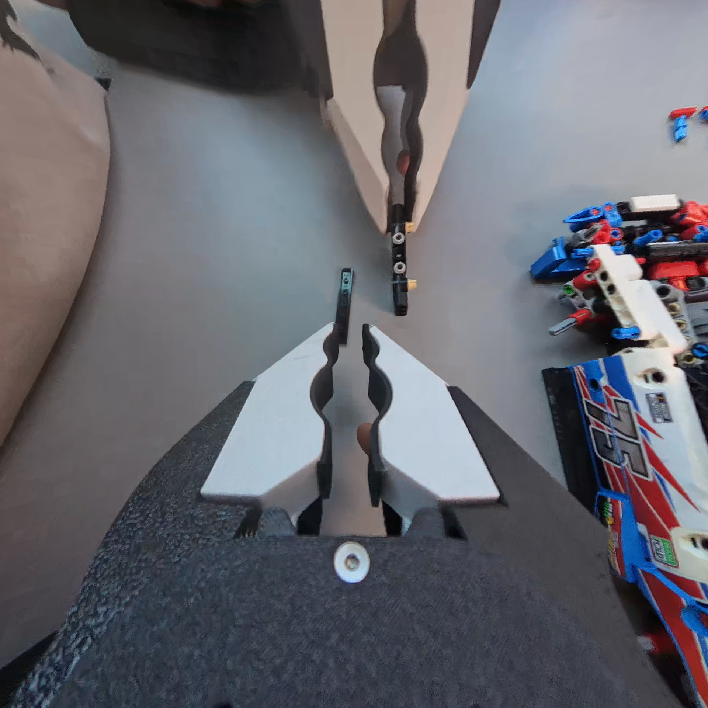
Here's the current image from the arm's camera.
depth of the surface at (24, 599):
14.6 cm
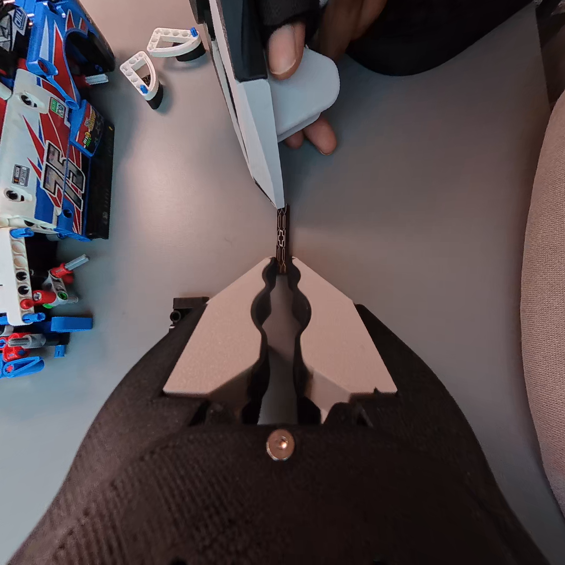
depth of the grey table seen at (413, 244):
15.1 cm
